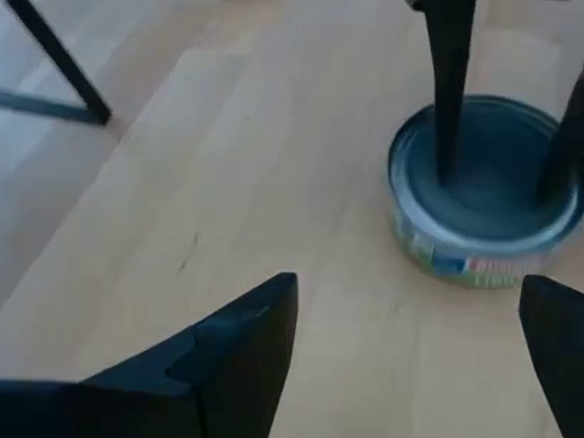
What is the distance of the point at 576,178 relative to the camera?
0.182m

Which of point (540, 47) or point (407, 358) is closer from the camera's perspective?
point (407, 358)

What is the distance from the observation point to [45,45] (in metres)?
0.244

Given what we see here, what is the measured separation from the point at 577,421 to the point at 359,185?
0.549ft

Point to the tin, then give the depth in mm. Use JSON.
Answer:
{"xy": [490, 199], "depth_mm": 190}

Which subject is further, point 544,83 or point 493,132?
point 544,83

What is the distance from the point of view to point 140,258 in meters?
0.233

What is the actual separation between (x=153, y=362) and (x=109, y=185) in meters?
0.213

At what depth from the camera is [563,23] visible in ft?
0.896

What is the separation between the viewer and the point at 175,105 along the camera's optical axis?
0.288 m

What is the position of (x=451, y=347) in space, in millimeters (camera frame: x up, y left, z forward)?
(-52, -65, 181)

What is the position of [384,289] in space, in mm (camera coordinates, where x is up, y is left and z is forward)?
(-31, -41, 200)

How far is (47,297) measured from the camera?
0.754 feet

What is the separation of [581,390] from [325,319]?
13.0 centimetres

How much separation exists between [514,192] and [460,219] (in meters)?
0.030

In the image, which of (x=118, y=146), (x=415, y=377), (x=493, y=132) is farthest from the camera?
(x=118, y=146)

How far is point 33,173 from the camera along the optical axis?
27.6 centimetres

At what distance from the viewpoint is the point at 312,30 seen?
0.307 m
